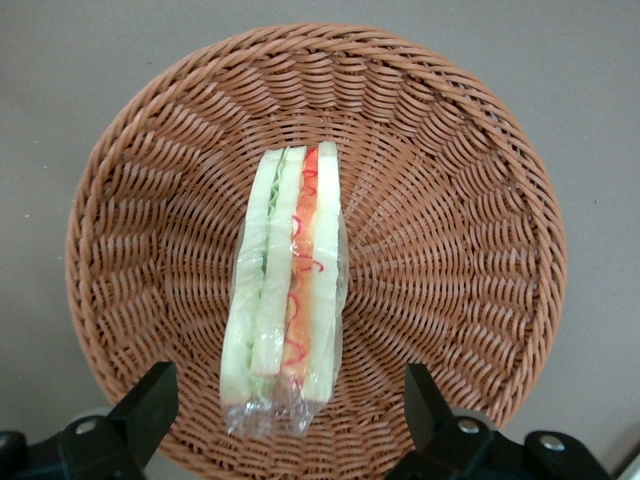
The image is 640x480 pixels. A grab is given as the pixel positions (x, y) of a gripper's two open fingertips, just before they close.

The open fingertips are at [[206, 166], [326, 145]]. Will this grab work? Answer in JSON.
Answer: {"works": false, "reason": "finger_hits_object"}

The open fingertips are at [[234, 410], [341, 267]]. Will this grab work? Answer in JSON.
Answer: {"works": false, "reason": "slips"}

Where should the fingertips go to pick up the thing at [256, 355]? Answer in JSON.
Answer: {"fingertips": [[196, 335], [370, 314]]}

